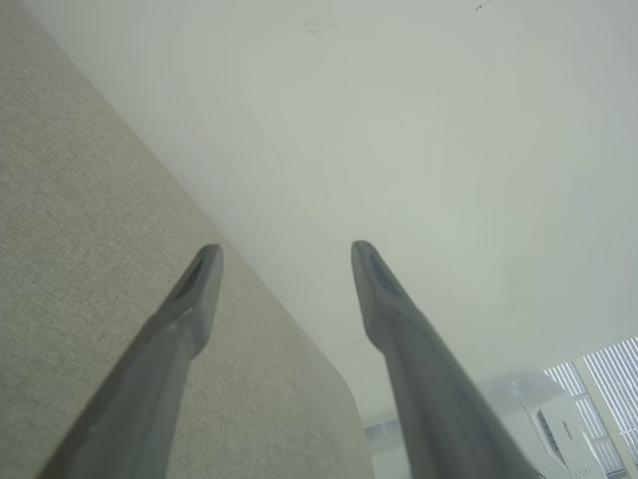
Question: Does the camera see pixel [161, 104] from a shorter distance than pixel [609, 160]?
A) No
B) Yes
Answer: B

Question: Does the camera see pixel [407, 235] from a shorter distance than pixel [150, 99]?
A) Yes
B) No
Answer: B

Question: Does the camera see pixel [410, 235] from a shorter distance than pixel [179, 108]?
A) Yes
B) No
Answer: B

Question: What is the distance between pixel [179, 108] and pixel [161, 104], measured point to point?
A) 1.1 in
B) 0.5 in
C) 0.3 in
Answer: A

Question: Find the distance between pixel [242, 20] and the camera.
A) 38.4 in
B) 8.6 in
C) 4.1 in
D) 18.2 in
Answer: D

